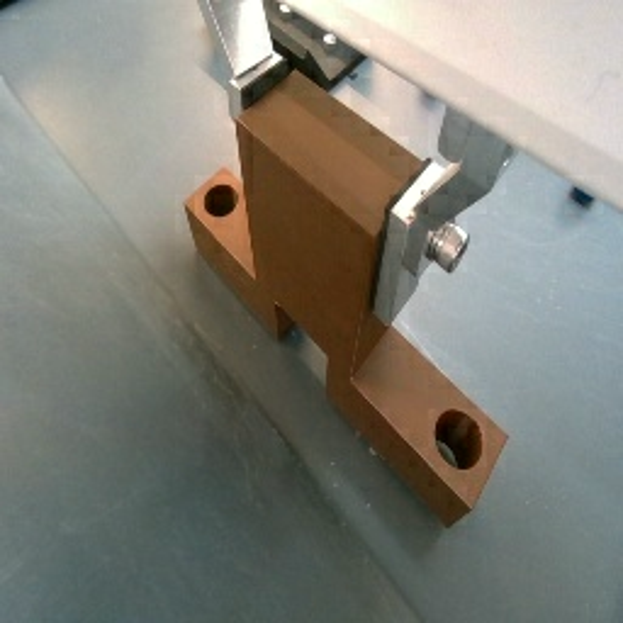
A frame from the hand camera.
camera-to-pixel [456, 531] distance - 6.9 inches
pixel [522, 402] distance from viewpoint - 7.8 inches
more distant of pixel [553, 543] / pixel [91, 188] - pixel [91, 188]
camera-to-pixel [105, 485] distance - 4.7 inches
pixel [553, 247] camera distance - 9.4 inches
